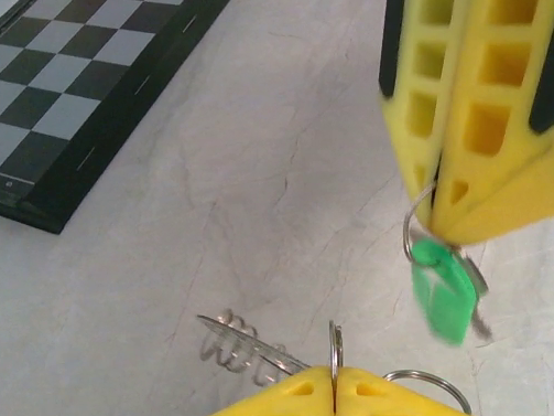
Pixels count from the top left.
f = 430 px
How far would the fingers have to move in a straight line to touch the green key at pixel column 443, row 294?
0.041m
